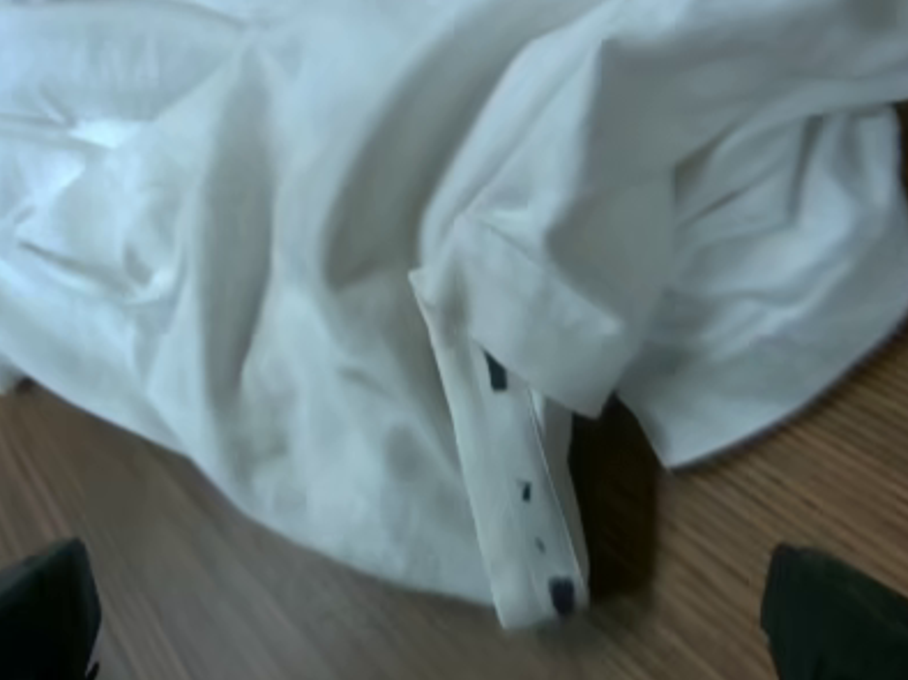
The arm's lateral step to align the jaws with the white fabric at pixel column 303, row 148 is 1.6 in left.
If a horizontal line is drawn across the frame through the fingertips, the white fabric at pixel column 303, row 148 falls above it.
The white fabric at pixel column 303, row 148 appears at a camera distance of 8.0 in.
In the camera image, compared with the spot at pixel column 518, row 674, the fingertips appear higher.
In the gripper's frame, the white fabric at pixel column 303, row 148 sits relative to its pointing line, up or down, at 1.0 in up.
